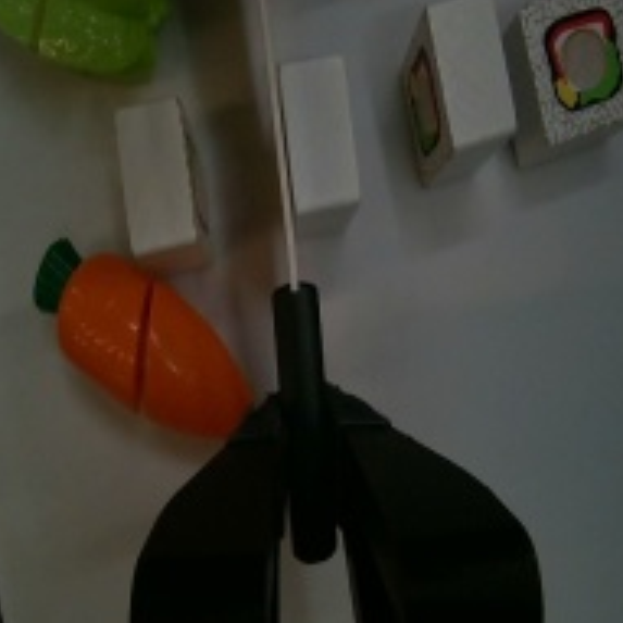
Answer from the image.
Operator: Estimate how far from the lens the orange carrot at (154, 340) is. Use cm. Tell me briefly.
Robot: Somewhere near 15.2 centimetres.
Operator: Quick sanity check: the spot at pixel (468, 490) more than 5 centimetres out from the camera? Yes or no?
Robot: yes
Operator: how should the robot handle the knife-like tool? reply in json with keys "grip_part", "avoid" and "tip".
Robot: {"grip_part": "black handle", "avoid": "grabbing the thin blade", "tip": "keep a firm hold on the handle and move slowly so the blade doesn't knock the nearby blocks"}
Operator: How much distance separates the camera from the spot at pixel (572, 386)? Use cm. Tell me briefly.
Robot: 19.2 centimetres from the camera.
Operator: how far the spot at pixel (572, 386) from the orange carrot at (154, 340)
Use cm. Tell me briefly.
Robot: Around 14.9 centimetres, point to point.
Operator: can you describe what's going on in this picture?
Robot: a black gripper is holding a knife-like tool with a thin blade over a pale surface. around it are a toy carrot, part of a shiny green toy, and several whitish blocks, some with sushi-like pictures on them. the lighting is pretty dim.
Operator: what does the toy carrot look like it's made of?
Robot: shiny hard plastic
